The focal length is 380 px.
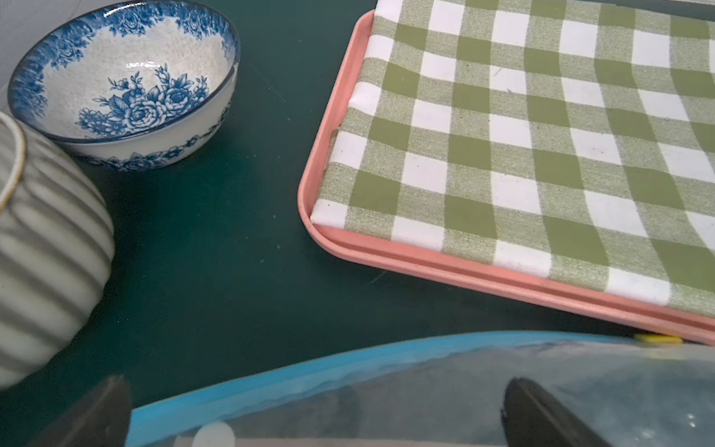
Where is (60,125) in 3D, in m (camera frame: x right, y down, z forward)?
(-0.163, -0.050, 0.191)

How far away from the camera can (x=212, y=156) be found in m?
0.218

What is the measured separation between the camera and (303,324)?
0.171 meters

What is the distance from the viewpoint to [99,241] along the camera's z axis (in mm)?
154

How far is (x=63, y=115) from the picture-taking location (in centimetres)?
19.6

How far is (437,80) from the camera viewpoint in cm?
24.8

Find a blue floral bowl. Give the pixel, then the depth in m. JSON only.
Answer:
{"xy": [126, 85], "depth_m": 0.228}

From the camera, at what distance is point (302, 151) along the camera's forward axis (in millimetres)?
225

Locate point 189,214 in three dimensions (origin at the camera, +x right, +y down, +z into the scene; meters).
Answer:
(-0.090, -0.005, 0.196)

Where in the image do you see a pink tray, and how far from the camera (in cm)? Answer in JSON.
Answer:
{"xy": [428, 262], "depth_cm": 18.0}

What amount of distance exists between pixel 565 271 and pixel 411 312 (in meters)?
0.068

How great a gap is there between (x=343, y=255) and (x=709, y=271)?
0.159 meters

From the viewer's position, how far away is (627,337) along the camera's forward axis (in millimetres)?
181

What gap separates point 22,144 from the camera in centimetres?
13.1

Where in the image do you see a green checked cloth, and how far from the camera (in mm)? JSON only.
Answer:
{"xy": [607, 139], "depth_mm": 230}

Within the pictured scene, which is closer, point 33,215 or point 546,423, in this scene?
point 546,423

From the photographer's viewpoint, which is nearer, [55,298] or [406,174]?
[55,298]

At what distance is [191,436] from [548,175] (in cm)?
20.1

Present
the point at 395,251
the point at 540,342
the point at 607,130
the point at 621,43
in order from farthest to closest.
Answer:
the point at 621,43 > the point at 607,130 > the point at 395,251 > the point at 540,342

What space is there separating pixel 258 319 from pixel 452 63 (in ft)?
0.644
